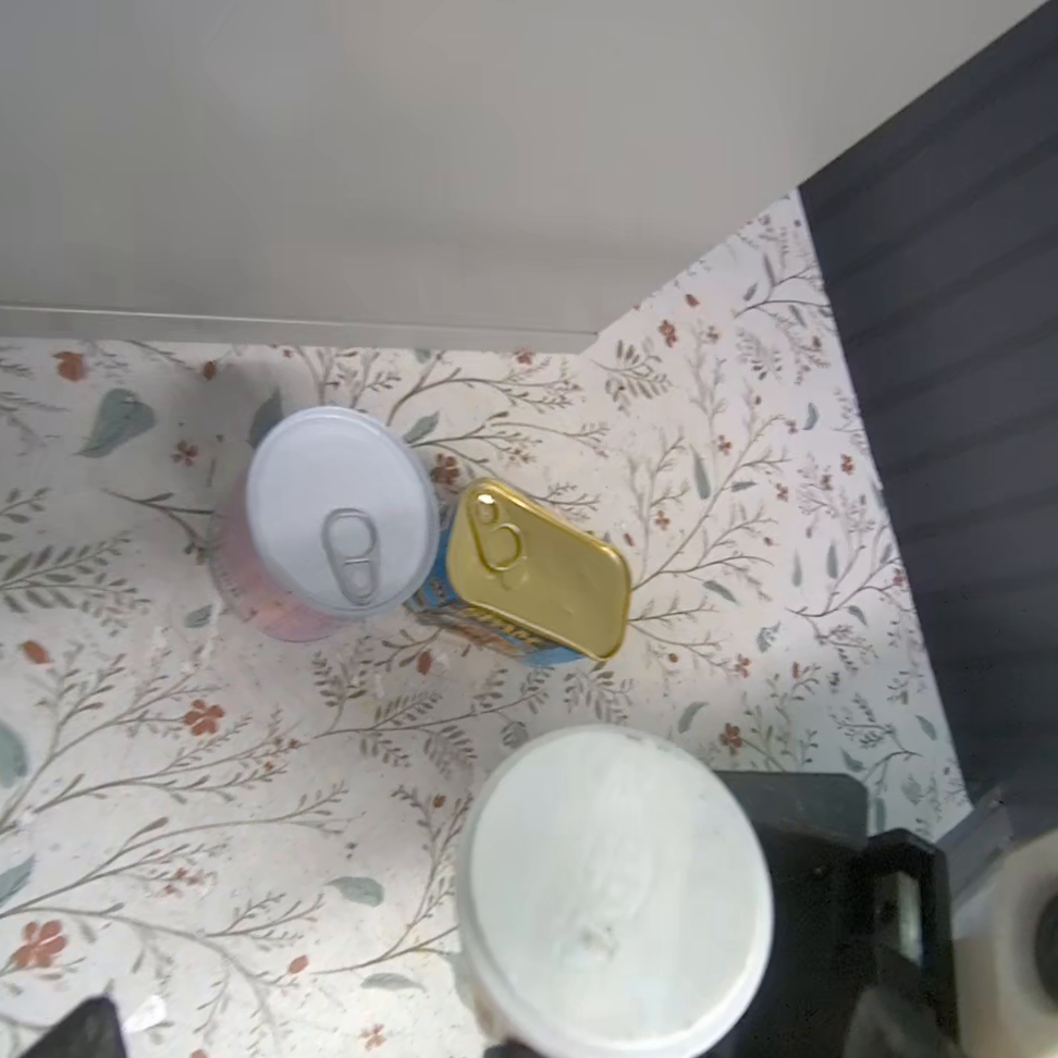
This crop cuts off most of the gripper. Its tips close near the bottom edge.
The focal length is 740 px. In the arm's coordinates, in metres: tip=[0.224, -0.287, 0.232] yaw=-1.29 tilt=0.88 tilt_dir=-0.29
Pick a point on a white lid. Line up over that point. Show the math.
White lid: at (614, 898)
Where the gripper would land: (154, 891)
Error right in the picture ≈ 0.053 m
Error up in the picture ≈ 0.011 m
Picture right, in the arm's axes = (cos(yaw), sin(yaw)) = (cos(-1.29), sin(-1.29)) = (0.277, -0.961)
Picture up, in the arm's axes = (-sin(yaw), cos(yaw)) = (0.961, 0.277)
Move = error right · picture right + error up · picture up = 0.053 · (0.277, -0.961) + 0.011 · (0.961, 0.277) = (0.025, -0.048) m
New position = tip + move = (0.224, -0.287) + (0.025, -0.048) = (0.249, -0.335) m
Distance to move = √(0.025² + (-0.048)²) = 0.054 m
Lined up to begin with (within 0.02 m)? 0.054 ≥ 0.02, so no
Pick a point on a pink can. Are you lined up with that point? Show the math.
Pink can: at (342, 512)
Where the gripper would land: (154, 891)
Error right in the picture ≈ 0.041 m
Error up in the picture ≈ 0.127 m
Picture right, in the arm's axes = (cos(yaw), sin(yaw)) = (cos(-1.29), sin(-1.29)) = (0.277, -0.961)
Picture up, in the arm's axes = (-sin(yaw), cos(yaw)) = (0.961, 0.277)
Move = error right · picture right + error up · picture up = 0.041 · (0.277, -0.961) + 0.127 · (0.961, 0.277) = (0.133, -0.004) m
New position = tip + move = (0.224, -0.287) + (0.133, -0.004) = (0.357, -0.291) m
Distance to move = √(0.133² + (-0.004)²) = 0.133 m
Lined up (within 0.02 m)? 0.133 ≥ 0.02, so no
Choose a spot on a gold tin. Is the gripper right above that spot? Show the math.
Gold tin: at (540, 575)
Where the gripper would land: (154, 891)
Error right in the picture ≈ 0.142 m
Error up in the picture ≈ 0.124 m
Picture right, in the arm's axes = (cos(yaw), sin(yaw)) = (cos(-1.29), sin(-1.29)) = (0.277, -0.961)
Picture up, in the arm's axes = (-sin(yaw), cos(yaw)) = (0.961, 0.277)
Move = error right · picture right + error up · picture up = 0.142 · (0.277, -0.961) + 0.124 · (0.961, 0.277) = (0.158, -0.102) m
New position = tip + move = (0.224, -0.287) + (0.158, -0.102) = (0.382, -0.389) m
Distance to move = √(0.158² + (-0.102)²) = 0.188 m
Lined up (within 0.02 m)? 0.188 ≥ 0.02, so no
